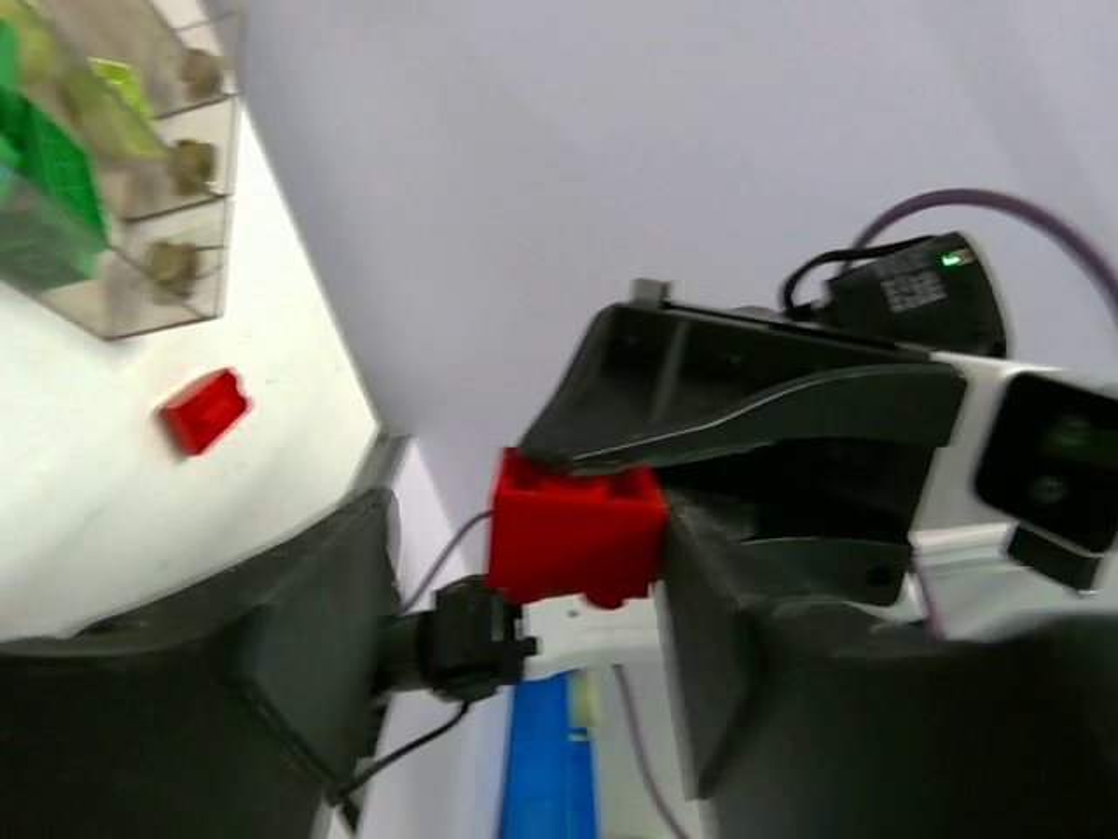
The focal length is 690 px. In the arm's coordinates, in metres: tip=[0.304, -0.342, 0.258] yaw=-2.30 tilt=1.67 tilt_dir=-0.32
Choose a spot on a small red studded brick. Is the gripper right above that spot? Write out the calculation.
Small red studded brick: at (577, 526)
Going straight down, the gripper lands at: (521, 503)
Error right in the image ≈ -0.005 m (measured in the arm's xy plane; from this camera angle, the point appears right of the landing spot)
Error up in the image ≈ -0.019 m
Image right, in the arm's axes = (cos(yaw), sin(yaw)) = (cos(-2.30), sin(-2.30)) = (-0.666, -0.746)
Image up, in the arm's axes = (-sin(yaw), cos(yaw)) = (0.746, -0.666)
Move = error right × image right + error up × image up = -0.005 × (-0.666, -0.746) + (-0.019) × (0.746, -0.666) = (-0.011, 0.016) m
New position = tip + move = (0.304, -0.342) + (-0.011, 0.016) = (0.293, -0.326) m
Distance to move = √((-0.011)² + 0.016²) = 0.019 m
Lined up (within 0.02 m)? 0.019 < 0.02, so yes
